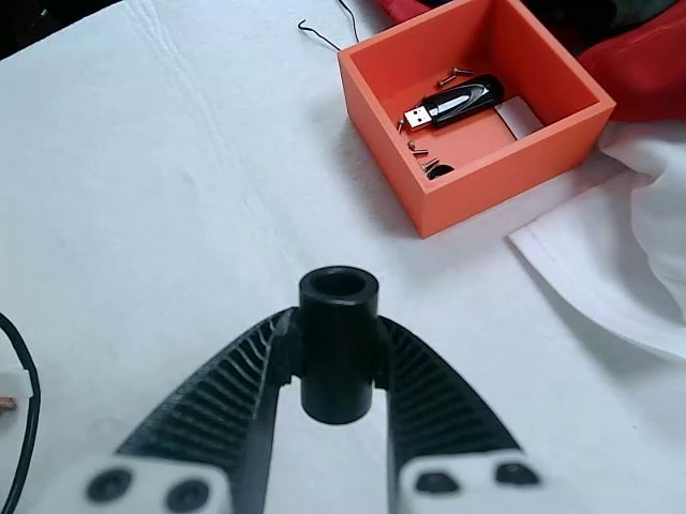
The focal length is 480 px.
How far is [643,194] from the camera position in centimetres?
22.8

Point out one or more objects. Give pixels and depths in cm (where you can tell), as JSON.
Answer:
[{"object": "black sleeve", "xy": [338, 348], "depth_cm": 12.6}, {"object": "USB stick", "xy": [457, 102], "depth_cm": 28.2}, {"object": "orange box", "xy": [428, 161]}]

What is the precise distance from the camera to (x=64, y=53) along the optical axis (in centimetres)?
35.9

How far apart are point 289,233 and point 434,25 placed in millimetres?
141

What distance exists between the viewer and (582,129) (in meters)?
0.234

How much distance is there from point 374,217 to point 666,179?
141 mm

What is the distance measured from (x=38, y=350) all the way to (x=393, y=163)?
221 millimetres

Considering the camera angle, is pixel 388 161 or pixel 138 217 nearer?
pixel 388 161

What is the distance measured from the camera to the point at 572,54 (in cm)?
29.1

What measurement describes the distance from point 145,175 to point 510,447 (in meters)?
0.285

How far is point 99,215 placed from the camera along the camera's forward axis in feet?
0.980

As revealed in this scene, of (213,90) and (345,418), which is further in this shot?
(213,90)

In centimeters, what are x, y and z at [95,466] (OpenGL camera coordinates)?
(-4.1, -3.3, -7.7)

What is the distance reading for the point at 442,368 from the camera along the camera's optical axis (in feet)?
0.363

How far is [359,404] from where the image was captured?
0.136 metres

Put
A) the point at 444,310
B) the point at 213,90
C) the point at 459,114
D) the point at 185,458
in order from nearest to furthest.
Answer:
the point at 185,458, the point at 444,310, the point at 459,114, the point at 213,90

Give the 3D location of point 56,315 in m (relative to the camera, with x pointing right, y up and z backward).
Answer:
(-0.169, -0.033, -0.276)

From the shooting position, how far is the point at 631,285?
0.787 ft
